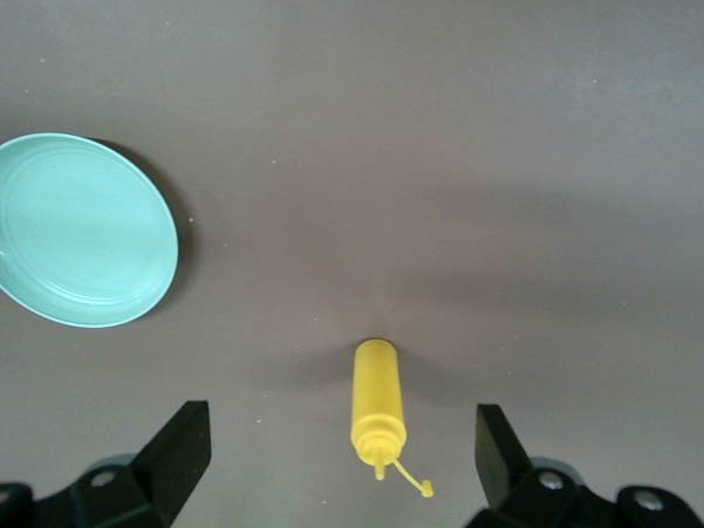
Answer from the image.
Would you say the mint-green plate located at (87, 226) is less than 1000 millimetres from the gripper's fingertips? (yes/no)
yes
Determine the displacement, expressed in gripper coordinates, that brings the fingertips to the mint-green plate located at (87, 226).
282 millimetres to the left, then 48 millimetres up, then 305 millimetres forward
